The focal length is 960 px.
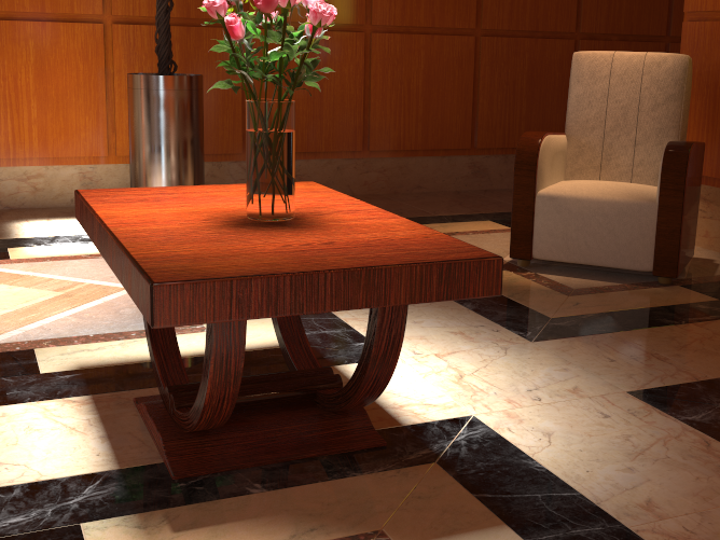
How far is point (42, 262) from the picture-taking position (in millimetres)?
4202

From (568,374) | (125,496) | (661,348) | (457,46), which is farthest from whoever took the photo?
(457,46)

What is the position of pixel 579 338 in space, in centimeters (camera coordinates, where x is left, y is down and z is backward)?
(-75, 23, -323)

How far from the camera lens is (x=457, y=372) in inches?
113

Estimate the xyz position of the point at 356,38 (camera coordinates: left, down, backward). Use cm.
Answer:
(2, -146, -600)

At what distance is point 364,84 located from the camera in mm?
6115

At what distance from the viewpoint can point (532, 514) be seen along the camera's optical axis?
6.60 feet

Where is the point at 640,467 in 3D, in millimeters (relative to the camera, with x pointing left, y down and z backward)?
(-663, 465, -2245)

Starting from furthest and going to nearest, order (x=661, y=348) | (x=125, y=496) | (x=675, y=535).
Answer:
(x=661, y=348)
(x=125, y=496)
(x=675, y=535)

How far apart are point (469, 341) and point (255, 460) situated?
1.15m

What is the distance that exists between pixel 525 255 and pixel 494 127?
2.48 meters

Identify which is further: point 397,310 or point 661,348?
point 661,348

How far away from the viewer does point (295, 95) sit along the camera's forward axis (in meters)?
5.94

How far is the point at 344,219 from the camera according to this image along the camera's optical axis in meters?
2.37

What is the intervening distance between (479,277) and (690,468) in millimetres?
755

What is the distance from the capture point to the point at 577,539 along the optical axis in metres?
1.91

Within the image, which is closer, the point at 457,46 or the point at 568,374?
the point at 568,374

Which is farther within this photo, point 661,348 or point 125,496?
point 661,348

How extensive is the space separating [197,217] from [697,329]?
1.93 m

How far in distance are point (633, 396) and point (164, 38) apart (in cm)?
330

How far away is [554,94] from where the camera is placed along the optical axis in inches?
262

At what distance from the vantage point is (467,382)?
2.80 meters

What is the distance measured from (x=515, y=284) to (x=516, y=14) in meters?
3.04
